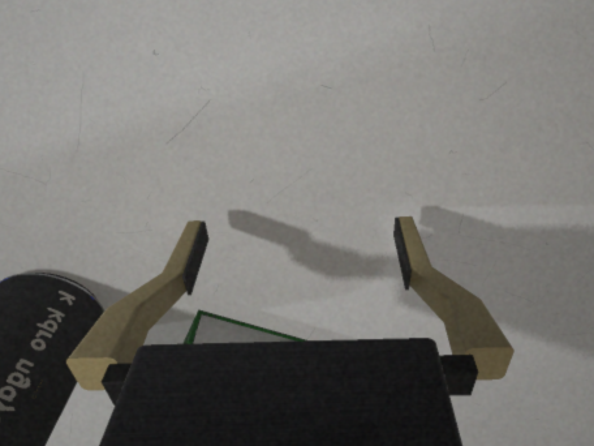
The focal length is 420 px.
the can @ <0, 382> side-to-side offset from the jaws: Left 111 mm.
tool tip to the spot at pixel <34, 210>: 115 mm.
the can @ <0, 382> distance to camera: 156 mm.
distance from fingertips to the spot at pixel <482, 247>: 87 mm.
